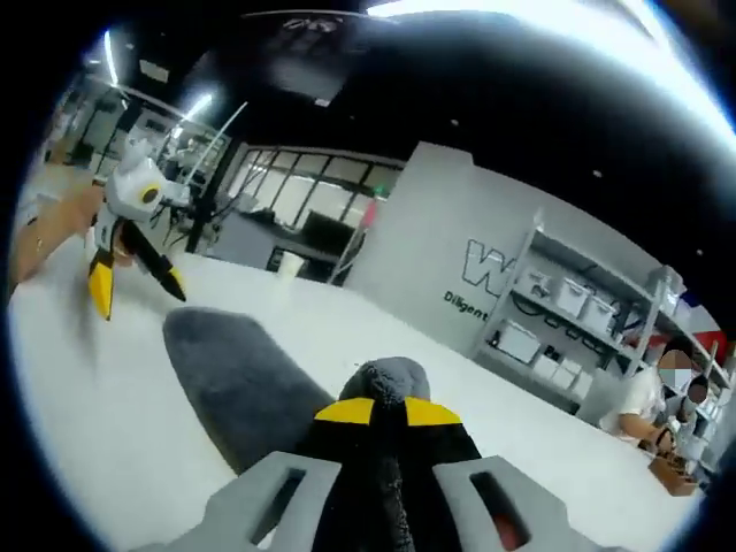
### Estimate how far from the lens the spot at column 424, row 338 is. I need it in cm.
91.0 centimetres

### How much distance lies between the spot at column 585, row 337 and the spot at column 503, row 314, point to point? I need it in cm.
106.0 centimetres

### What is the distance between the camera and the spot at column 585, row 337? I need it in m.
1.920 metres

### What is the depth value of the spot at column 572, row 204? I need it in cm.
207.6 centimetres

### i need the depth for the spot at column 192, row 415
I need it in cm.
14.7 centimetres

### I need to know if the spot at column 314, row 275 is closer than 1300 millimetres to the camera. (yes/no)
No

